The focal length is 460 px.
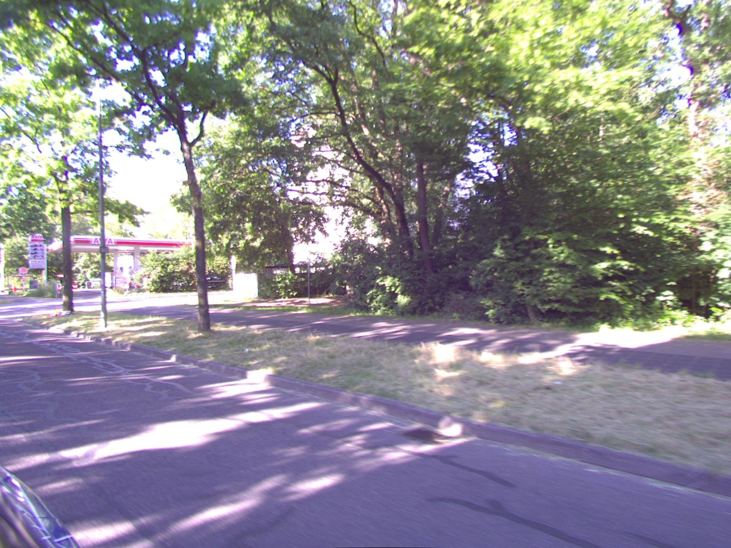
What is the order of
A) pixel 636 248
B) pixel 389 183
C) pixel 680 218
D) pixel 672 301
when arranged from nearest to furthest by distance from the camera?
pixel 680 218, pixel 672 301, pixel 636 248, pixel 389 183

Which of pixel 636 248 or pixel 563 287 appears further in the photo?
pixel 636 248

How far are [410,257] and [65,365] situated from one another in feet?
38.1

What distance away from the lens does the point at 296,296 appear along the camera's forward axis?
89.9ft

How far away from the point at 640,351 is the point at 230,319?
41.2 ft

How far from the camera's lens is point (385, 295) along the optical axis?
17.1 metres

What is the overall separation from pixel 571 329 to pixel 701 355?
11.7ft

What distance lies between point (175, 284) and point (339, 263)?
75.6ft

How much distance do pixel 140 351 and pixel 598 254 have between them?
36.1 ft

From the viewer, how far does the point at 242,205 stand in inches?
977

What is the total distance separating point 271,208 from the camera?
24.4 m

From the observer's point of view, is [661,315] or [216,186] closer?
[661,315]

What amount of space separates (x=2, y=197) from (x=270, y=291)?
81.9ft

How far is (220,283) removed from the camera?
41607 millimetres

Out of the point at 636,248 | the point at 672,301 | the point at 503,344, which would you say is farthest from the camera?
the point at 636,248

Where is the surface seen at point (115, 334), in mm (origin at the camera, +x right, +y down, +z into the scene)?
(-6819, 1616, 12817)

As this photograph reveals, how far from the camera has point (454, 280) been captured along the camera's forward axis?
15.9 meters

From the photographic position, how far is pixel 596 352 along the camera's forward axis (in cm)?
763

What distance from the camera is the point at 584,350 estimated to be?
777cm

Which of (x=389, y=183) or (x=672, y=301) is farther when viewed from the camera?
(x=389, y=183)

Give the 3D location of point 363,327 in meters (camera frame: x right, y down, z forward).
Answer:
(-0.05, 1.37, 12.02)

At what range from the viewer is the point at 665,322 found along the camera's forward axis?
10852 millimetres

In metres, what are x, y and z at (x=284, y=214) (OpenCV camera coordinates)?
(-4.88, -3.51, 28.09)
